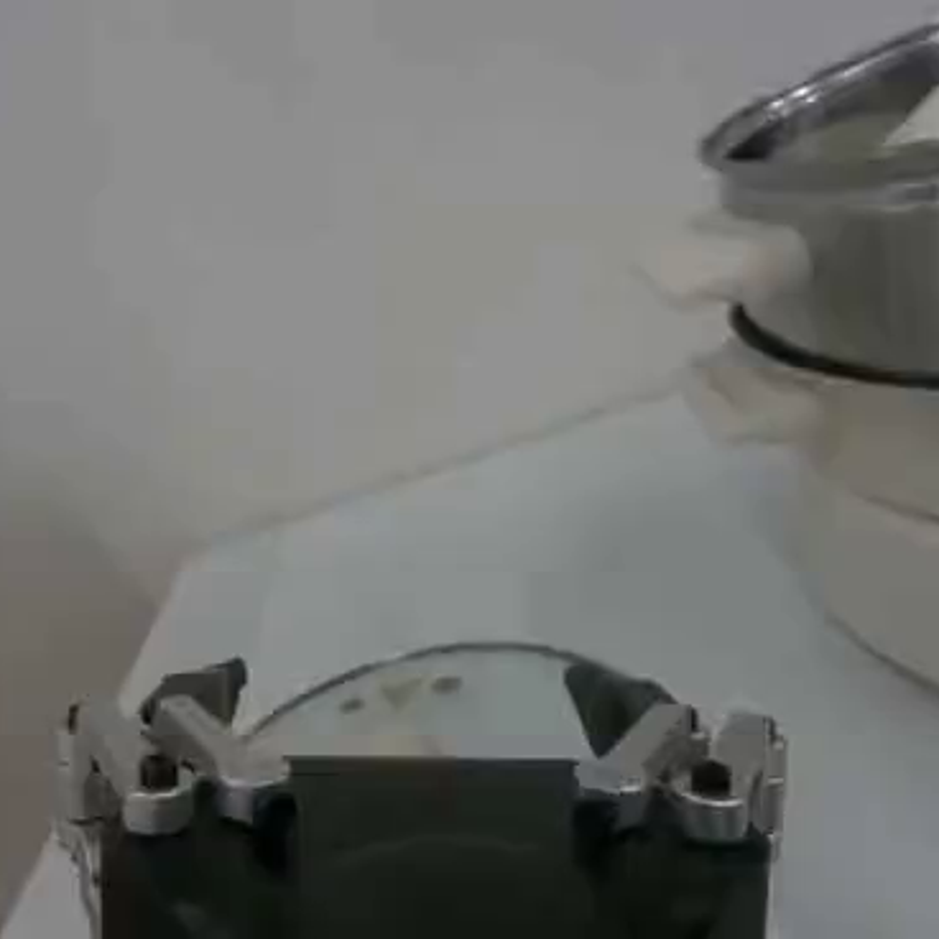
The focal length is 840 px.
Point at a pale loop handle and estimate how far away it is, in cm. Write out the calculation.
Position in the image: (751, 406)
Edge pixels: (723, 440), (768, 368)
Apparent size = √((768 - 723)² + (440 - 368)²) = 85 px
Actual size ≈ 3.4 cm
Distance = focal length × actual size / apparent size = 840 × 3.4 / 85 = 33.6 cm
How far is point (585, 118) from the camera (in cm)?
59.7
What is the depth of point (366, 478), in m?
0.731
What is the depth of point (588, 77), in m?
0.585
